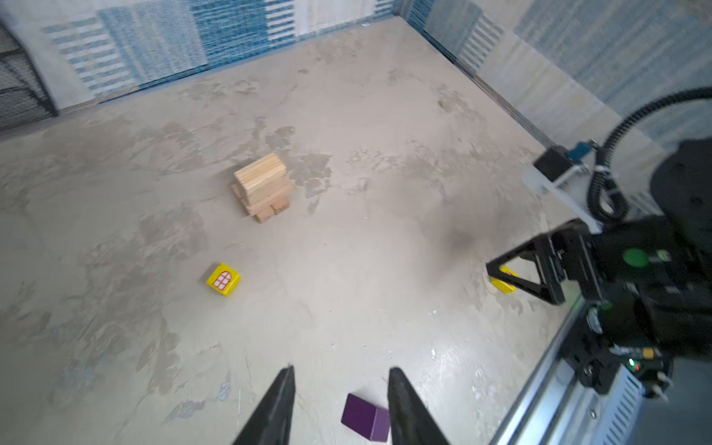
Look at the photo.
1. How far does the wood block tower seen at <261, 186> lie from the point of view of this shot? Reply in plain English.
It's about 13.1 inches away.
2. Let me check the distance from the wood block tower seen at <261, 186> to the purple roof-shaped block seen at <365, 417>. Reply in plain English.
Straight line: 11.3 inches.
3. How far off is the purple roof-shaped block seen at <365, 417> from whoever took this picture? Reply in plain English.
Approximately 11.0 inches.
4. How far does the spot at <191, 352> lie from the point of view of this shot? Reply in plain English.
About 11.7 inches.
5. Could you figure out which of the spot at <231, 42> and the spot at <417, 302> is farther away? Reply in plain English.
the spot at <231, 42>
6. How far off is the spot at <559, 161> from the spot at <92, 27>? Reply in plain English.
That's roughly 25.6 inches.
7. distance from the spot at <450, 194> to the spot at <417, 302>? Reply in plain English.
Roughly 8.0 inches.
